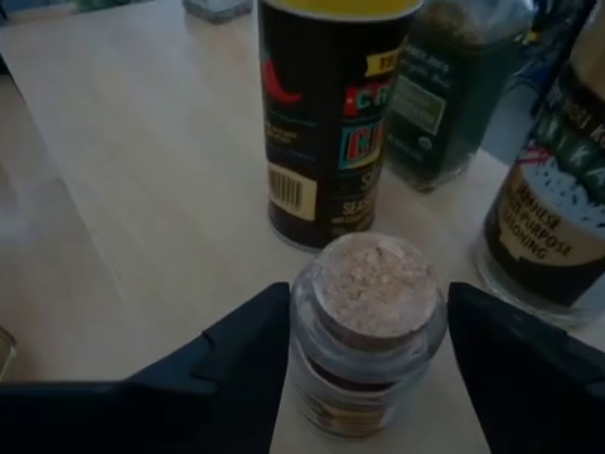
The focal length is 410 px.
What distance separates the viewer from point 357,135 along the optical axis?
133mm

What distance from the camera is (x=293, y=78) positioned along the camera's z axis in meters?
0.120

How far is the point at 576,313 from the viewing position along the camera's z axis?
0.487 feet

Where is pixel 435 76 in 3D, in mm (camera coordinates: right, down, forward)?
(55, -63, 167)

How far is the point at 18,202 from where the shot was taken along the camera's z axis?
0.389 metres

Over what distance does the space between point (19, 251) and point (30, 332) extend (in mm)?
82

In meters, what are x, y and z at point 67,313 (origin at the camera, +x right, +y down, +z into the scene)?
(-0.175, 0.065, 0.318)

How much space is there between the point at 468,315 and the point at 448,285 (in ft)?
0.287

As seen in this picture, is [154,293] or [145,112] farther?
[145,112]

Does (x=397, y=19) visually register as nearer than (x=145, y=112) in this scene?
Yes

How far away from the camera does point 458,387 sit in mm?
143

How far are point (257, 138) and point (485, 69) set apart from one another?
12.3cm

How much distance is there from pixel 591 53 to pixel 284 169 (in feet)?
0.324

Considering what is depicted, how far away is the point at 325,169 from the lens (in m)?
0.143

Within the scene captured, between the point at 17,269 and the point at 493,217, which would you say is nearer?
the point at 493,217

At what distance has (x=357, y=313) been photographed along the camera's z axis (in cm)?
8.8

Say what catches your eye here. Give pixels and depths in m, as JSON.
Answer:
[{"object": "small cork-topped jar", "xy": [366, 331], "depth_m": 0.085}]

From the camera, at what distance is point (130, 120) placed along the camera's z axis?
0.787ft
